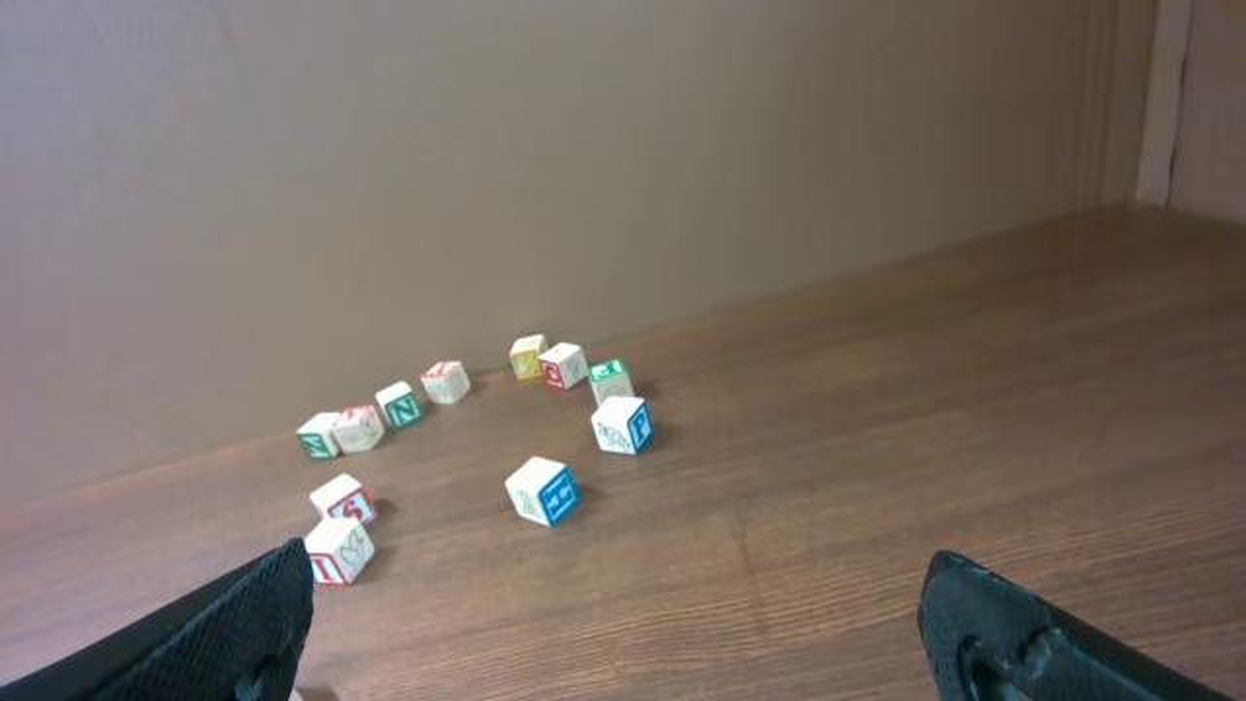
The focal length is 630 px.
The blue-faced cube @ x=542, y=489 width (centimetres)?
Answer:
~4.3 cm
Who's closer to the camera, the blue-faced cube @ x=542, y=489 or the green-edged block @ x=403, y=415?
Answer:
The blue-faced cube
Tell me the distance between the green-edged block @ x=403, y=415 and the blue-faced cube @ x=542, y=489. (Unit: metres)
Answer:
~0.243 m
